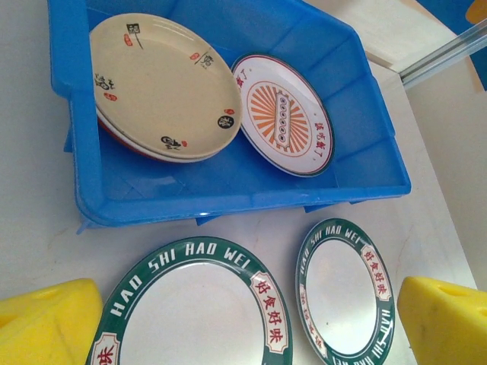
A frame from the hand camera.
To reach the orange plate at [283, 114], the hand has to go right.
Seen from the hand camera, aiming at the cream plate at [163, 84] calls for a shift up.
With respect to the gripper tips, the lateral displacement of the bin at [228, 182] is nineteen millimetres to the left.
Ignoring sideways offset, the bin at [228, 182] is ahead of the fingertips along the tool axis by two hundred nineteen millimetres.
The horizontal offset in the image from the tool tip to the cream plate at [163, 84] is eighty-one millimetres to the left.
